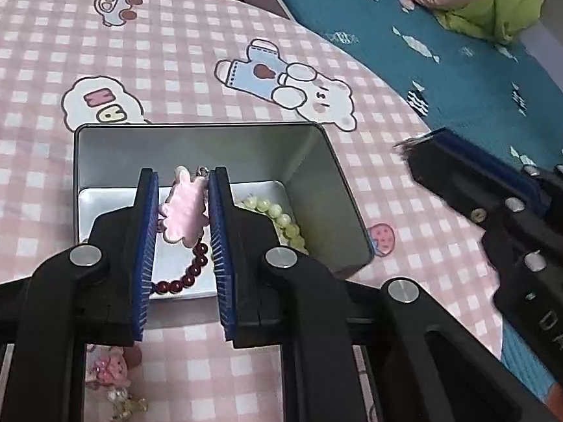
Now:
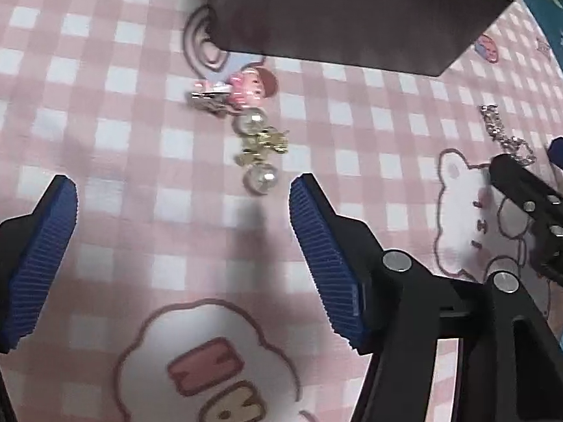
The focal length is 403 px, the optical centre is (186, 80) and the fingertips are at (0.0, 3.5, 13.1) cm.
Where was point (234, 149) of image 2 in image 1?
[108, 413]
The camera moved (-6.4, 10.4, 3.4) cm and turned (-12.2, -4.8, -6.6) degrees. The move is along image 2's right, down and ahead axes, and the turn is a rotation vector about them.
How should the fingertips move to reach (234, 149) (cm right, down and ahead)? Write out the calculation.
In image 1: (108, 413)
Lens distortion: too large to triangulate
Depth ≈ 15.6 cm
Right of the camera = (x − centre x) × depth / focal length = (234 − 186) × 15.6 / 403 = 1.9 cm
Down from the camera = (y − centre y) × depth / focal length = (149 − 80) × 15.6 / 403 = 2.7 cm
From the fingertips = (right, down, depth) − fingertips = (1.9, 2.7, 15.6) − (0.0, 3.5, 13.1) = (1.9, -0.8, 2.5) cm
Between the fingers? no
